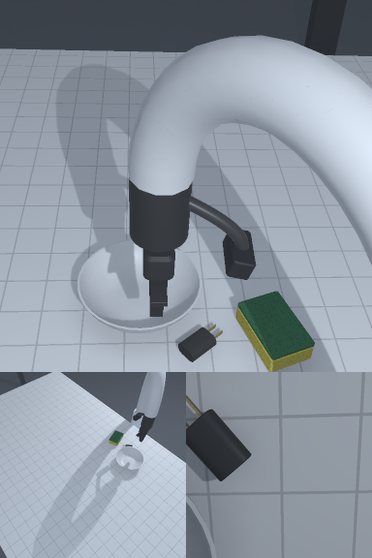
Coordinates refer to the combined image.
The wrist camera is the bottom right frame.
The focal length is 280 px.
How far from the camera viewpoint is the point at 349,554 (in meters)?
0.215

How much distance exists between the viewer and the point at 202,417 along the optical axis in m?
0.178

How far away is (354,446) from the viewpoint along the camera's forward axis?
199mm

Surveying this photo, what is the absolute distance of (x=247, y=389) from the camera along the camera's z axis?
192 mm

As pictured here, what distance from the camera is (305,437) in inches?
7.80

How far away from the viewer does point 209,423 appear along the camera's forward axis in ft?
0.585

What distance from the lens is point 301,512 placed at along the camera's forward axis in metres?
0.209

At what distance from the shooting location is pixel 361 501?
0.207 meters
